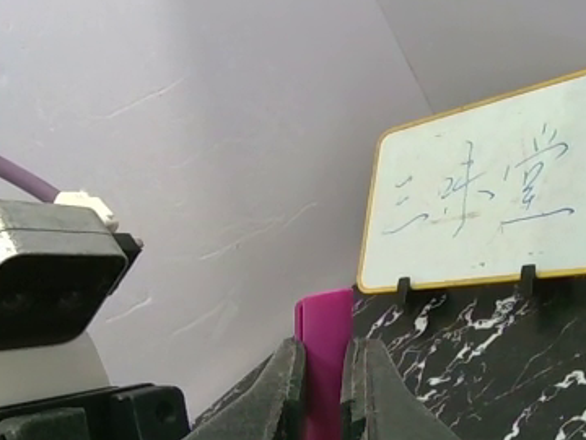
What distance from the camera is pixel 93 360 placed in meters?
0.221

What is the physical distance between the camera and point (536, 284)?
1.967 ft

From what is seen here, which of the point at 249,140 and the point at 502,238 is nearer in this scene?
the point at 502,238

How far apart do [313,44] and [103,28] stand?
242mm

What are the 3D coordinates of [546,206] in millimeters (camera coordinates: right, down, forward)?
(240, -14, 588)

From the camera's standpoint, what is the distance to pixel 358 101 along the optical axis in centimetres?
84.0

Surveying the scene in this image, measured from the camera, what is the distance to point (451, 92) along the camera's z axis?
32.49 inches

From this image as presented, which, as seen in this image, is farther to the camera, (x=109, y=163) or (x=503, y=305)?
(x=109, y=163)

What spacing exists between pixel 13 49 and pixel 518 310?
0.561 meters

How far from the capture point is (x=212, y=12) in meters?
0.763

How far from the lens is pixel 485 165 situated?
66.2 cm

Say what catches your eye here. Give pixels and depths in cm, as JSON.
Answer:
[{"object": "purple cap", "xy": [326, 372], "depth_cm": 14.1}]

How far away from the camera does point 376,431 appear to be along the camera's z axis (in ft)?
0.278

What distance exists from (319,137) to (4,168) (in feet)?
1.973

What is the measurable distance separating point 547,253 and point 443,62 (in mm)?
332

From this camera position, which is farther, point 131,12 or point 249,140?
point 249,140

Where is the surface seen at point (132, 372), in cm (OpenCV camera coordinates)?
(-18.5, 17.8, 75.6)

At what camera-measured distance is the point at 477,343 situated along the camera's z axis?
0.573 m
